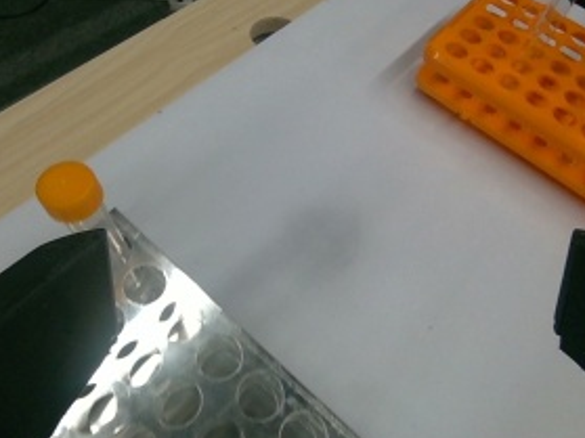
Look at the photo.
The ribbed orange cap at 70,187 has a width of 0.8 inches.
The camera depth at the ribbed orange cap at 70,187 is 6.3 inches.
